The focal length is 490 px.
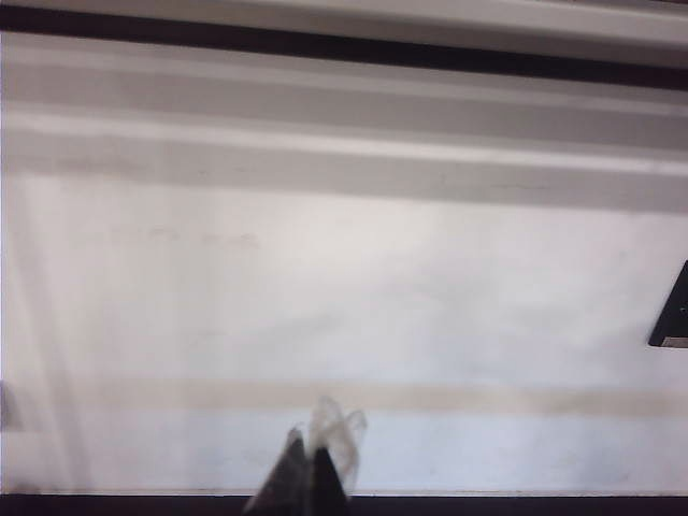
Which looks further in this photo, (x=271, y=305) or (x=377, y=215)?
(x=271, y=305)

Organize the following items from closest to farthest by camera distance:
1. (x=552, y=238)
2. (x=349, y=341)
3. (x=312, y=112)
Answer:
1. (x=312, y=112)
2. (x=552, y=238)
3. (x=349, y=341)

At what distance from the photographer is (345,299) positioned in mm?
391

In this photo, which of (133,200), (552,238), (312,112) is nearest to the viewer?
(312,112)

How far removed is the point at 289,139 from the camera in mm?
322

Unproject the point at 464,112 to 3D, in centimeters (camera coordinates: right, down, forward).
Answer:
(7.2, -9.5, 31.4)

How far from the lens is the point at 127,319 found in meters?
0.390

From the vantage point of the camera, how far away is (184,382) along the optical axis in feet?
1.390

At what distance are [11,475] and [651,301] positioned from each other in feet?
1.996

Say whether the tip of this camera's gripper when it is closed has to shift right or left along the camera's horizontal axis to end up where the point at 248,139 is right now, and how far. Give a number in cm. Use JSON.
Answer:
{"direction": "left", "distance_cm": 5.9}

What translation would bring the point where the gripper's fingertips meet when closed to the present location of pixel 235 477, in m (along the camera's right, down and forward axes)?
(-0.107, 0.179, 0.392)

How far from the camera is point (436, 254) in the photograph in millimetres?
374

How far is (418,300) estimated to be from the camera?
0.395m

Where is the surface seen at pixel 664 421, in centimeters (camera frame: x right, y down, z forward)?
(30.8, 16.1, 48.4)

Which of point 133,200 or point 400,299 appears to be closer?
point 133,200

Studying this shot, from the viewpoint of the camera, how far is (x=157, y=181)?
1.088 ft

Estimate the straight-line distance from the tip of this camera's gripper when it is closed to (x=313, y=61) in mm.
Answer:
258

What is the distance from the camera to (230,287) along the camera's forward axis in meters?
0.380

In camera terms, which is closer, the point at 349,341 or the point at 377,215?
the point at 377,215

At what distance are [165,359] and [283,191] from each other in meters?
0.184

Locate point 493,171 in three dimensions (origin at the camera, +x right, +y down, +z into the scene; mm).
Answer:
(97, -61, 337)

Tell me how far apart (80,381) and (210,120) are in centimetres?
26.0

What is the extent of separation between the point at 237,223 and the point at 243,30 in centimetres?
12.8

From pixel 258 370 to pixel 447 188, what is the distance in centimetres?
22.2

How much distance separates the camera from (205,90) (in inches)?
11.99

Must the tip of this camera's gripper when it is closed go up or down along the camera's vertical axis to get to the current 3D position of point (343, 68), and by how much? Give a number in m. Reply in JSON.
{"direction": "up", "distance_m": 0.155}

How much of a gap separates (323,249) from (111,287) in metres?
0.165
